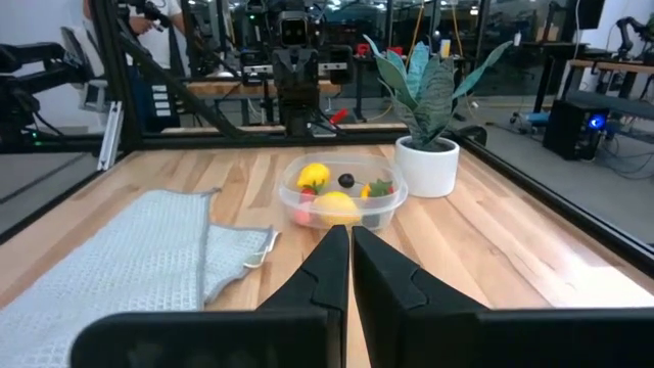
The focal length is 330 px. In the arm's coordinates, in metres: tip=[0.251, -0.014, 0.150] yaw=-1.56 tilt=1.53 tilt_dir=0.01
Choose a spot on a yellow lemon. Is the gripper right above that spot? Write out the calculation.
Yellow lemon: at (334, 203)
Where the gripper would land: below the picture
Error right in the picture ≈ -0.001 m
Error up in the picture ≈ 0.265 m
Picture right, in the arm's axes = (cos(yaw), sin(yaw)) = (cos(-1.56), sin(-1.56)) = (0.011, -1.000)
Picture up, in the arm's axes = (-sin(yaw), cos(yaw)) = (1.000, 0.011)
Move = error right × picture right + error up × picture up = -0.001 × (0.011, -1.000) + 0.265 × (1.000, 0.011) = (0.265, 0.004) m
Target = tip + move = (0.251, -0.014) + (0.265, 0.004) = (0.516, -0.010) m
Length of the move = √(0.265² + 0.004²) = 0.265 m
Lined up (within 0.02 m)? 0.265 ≥ 0.02, so no
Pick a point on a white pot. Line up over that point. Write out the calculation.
White pot: at (427, 168)
Where the gripper would land: below the picture
Error right in the picture ≈ 0.138 m
Error up in the picture ≈ 0.366 m
Picture right, in the arm's axes = (cos(yaw), sin(yaw)) = (cos(-1.56), sin(-1.56)) = (0.011, -1.000)
Picture up, in the arm's axes = (-sin(yaw), cos(yaw)) = (1.000, 0.011)
Move = error right × picture right + error up × picture up = 0.138 × (0.011, -1.000) + 0.366 × (1.000, 0.011) = (0.368, -0.134) m
Target = tip + move = (0.251, -0.014) + (0.368, -0.134) = (0.619, -0.148) m
Length of the move = √(0.368² + (-0.134)²) = 0.392 m
Lined up before moving (within 0.02 m)? 0.392 ≥ 0.02, so no
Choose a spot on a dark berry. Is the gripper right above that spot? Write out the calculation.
Dark berry: at (345, 179)
Where the gripper would land: below the picture
Error right in the picture ≈ 0.019 m
Error up in the picture ≈ 0.387 m
Picture right, in the arm's axes = (cos(yaw), sin(yaw)) = (cos(-1.56), sin(-1.56)) = (0.011, -1.000)
Picture up, in the arm's axes = (-sin(yaw), cos(yaw)) = (1.000, 0.011)
Move = error right × picture right + error up × picture up = 0.019 × (0.011, -1.000) + 0.387 × (1.000, 0.011) = (0.387, -0.015) m
Target = tip + move = (0.251, -0.014) + (0.387, -0.015) = (0.638, -0.029) m
Length of the move = √(0.387² + (-0.015)²) = 0.387 m
Lined up (within 0.02 m)? 0.387 ≥ 0.02, so no
